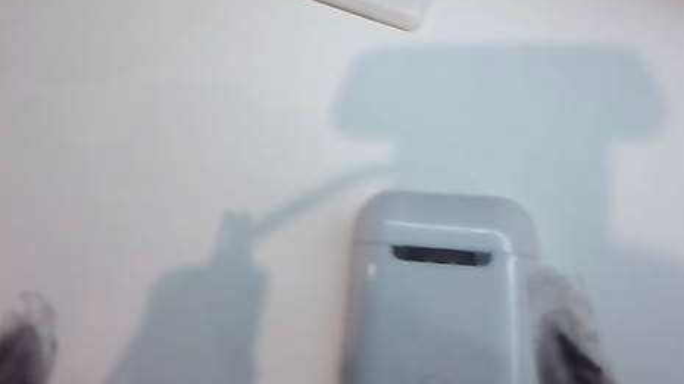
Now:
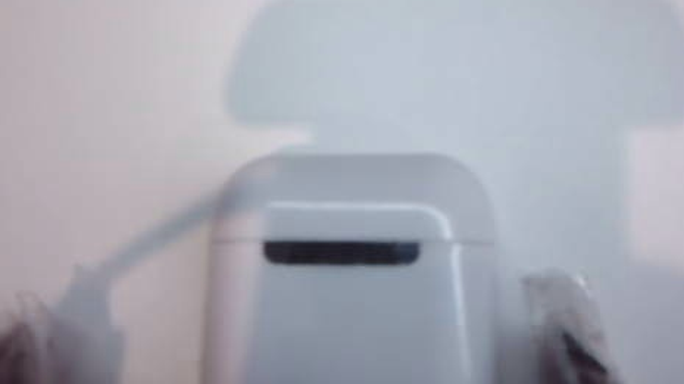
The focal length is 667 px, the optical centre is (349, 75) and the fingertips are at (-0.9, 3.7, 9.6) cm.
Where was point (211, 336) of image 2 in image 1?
[354, 306]
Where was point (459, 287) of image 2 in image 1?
[513, 285]
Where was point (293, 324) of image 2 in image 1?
[410, 299]
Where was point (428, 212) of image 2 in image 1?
[496, 233]
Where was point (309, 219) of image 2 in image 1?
[421, 233]
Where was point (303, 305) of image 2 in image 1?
[417, 288]
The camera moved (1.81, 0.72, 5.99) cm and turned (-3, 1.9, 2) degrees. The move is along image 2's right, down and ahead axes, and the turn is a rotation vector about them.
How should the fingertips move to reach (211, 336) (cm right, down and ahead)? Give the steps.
In image 1: (354, 306)
Lens distortion: small
Corrected for the turn = (354, 306) rotated by (3, -1.9, -2) degrees = (339, 268)
Shift in x = 339 − 211 = 128 px
Pixels from centre = 339 − 349 = -10 px
Depth = (focal length × move right − pixels from centre × move ahead) / shift = (667 × 1.81 − (-10) × 5.99) / 128 = (1207.27 − (-59.9)) / 128 = 1267.17 / 128 = 9.9 cm
Right of the camera = (x − centre x) × depth / focal length = (211 − 349) × 9.9 / 667 = -2.0 cm
Down from the camera = (y − centre y) × depth / focal length = (336 − 75) × 9.9 / 667 = 3.9 cm
From the fingertips = (right, down, depth) − fingertips = (-2.0, 3.9, 9.9) − (-0.9, 3.7, 9.6) = (-1.1, 0.2, 0.3) cm
Between the fingers? yes
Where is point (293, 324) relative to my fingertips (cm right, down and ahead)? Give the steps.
In image 1: (410, 299)
Lens distortion: small
Corrected for the turn = (410, 299) rotated by (3, -1.9, -2) degrees = (394, 258)
Shift in x = 394 − 293 = 101 px
Pixels from centre = 394 − 349 = 45 px
Depth = (focal length × move right − pixels from centre × move ahead) / shift = (667 × 1.81 − 45 × 5.99) / 101 = (1207.27 − 269.55) / 101 = 937.72 / 101 = 9.3 cm
Right of the camera = (x − centre x) × depth / focal length = (293 − 349) × 9.3 / 667 = -0.8 cm
Down from the camera = (y − centre y) × depth / focal length = (324 − 75) × 9.3 / 667 = 3.5 cm
From the fingertips = (right, down, depth) − fingertips = (-0.8, 3.5, 9.3) − (-0.9, 3.7, 9.6) = (0.1, -0.2, -0.3) cm
Between the fingers? yes
